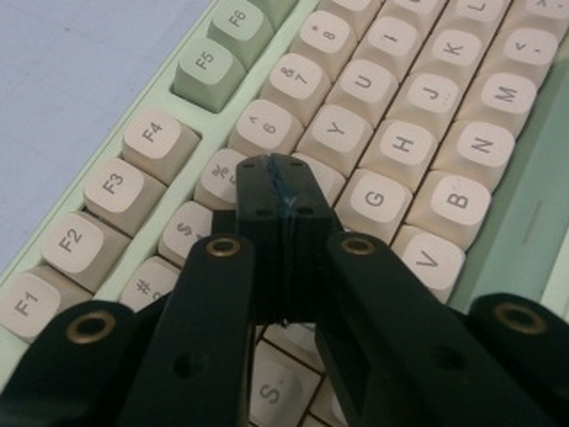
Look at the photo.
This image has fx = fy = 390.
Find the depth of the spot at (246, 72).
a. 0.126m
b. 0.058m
a
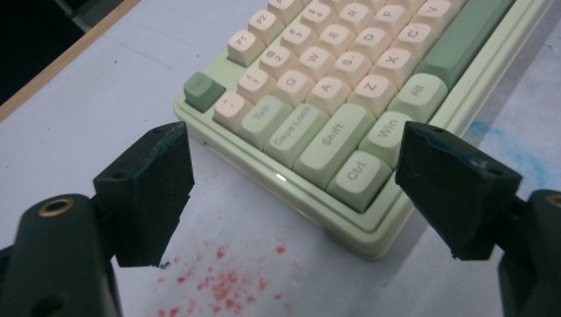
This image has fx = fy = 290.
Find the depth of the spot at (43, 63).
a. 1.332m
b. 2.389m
a
